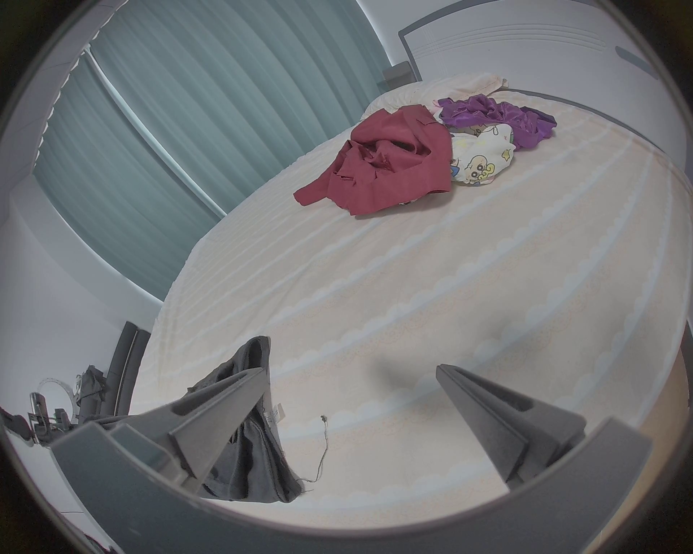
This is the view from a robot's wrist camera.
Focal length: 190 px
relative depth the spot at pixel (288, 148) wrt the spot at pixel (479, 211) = 100.8 centimeters
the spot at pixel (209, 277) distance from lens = 55.2 centimeters
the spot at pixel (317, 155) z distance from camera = 81.1 centimeters
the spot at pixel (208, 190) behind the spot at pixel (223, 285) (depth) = 78.1 centimeters
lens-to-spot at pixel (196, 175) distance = 110.8 centimeters
